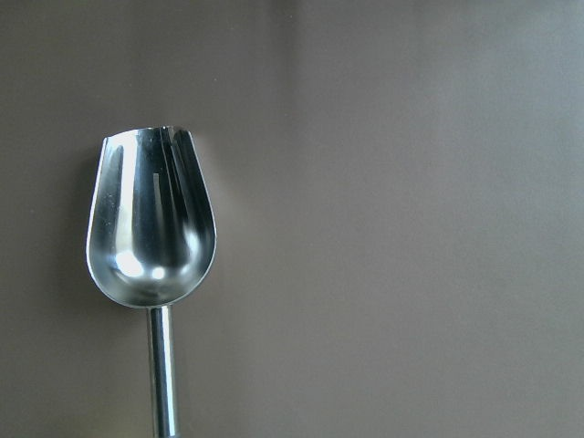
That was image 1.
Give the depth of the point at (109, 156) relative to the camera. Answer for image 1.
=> 33.8 cm
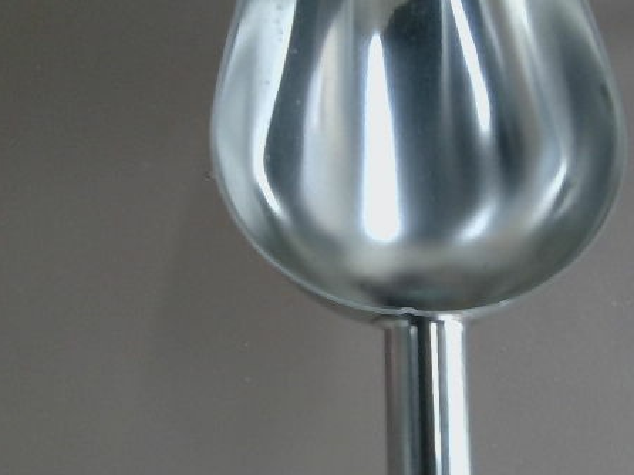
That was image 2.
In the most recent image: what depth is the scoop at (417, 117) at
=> 14.2 cm
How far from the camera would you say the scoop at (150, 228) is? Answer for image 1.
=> 33.2 cm
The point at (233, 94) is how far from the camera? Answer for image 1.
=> 35.7 cm
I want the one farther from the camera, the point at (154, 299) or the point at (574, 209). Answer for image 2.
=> the point at (154, 299)
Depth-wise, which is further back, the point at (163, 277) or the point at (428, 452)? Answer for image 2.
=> the point at (163, 277)
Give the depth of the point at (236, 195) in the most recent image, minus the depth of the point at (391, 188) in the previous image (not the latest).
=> -20.9 cm
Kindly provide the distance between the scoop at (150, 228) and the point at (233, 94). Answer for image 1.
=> 13.1 cm
